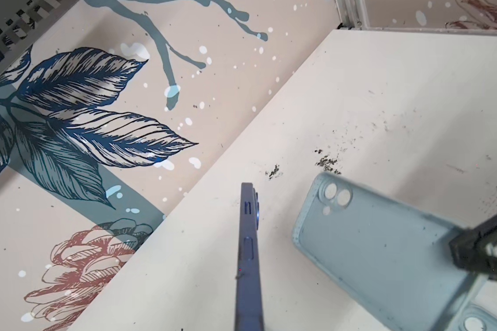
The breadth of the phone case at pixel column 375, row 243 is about 77 millimetres.
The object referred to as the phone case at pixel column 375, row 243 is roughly 146 millimetres long.
